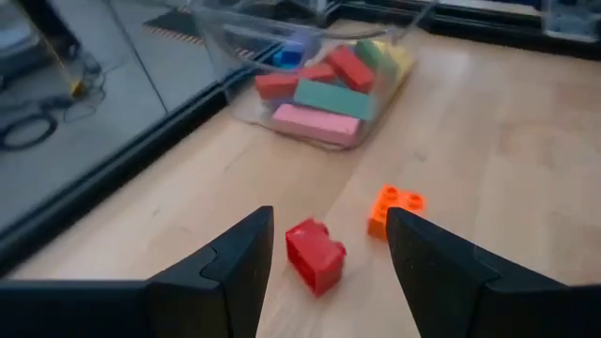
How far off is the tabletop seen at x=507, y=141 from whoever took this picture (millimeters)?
273 millimeters
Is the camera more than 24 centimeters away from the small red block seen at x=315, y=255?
No
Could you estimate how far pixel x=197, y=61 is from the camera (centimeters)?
237.7 centimeters
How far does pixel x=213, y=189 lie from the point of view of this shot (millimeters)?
244 millimeters
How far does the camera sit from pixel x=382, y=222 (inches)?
7.7 inches
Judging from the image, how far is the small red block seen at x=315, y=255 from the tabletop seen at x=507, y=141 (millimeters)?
220 millimeters
